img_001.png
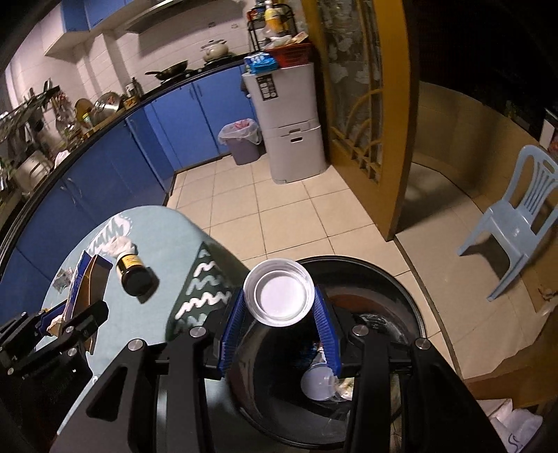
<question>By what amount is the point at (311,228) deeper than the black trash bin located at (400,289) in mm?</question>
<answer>831 mm</answer>
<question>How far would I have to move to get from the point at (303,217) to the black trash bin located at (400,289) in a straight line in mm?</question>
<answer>901 mm</answer>
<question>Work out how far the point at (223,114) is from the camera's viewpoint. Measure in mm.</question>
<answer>1431 mm</answer>
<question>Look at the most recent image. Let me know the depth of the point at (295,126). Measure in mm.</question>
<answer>1044 mm</answer>
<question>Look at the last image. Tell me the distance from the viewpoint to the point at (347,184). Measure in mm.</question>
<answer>1171 mm</answer>
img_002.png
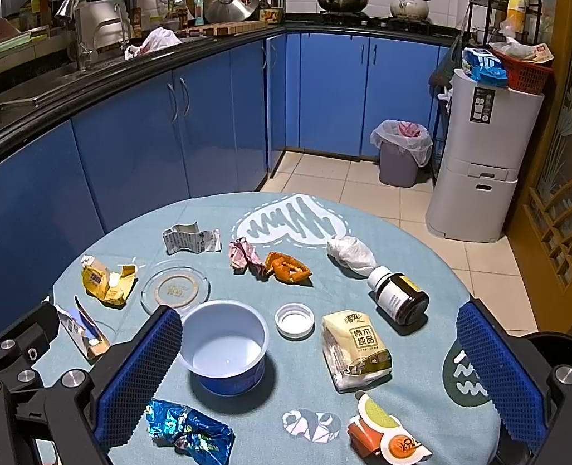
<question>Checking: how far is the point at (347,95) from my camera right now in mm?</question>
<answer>1725 mm</answer>
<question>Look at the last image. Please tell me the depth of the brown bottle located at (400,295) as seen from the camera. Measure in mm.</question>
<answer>339 mm</answer>
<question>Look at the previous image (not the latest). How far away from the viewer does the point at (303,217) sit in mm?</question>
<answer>1085 mm</answer>
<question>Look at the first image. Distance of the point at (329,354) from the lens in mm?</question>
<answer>74 mm</answer>
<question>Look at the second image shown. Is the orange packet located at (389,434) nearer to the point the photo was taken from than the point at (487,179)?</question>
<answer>yes</answer>
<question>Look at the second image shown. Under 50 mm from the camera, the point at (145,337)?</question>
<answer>no</answer>
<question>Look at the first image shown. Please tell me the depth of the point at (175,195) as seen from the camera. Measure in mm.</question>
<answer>1531 mm</answer>
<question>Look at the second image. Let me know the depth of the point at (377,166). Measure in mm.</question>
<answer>1897 mm</answer>
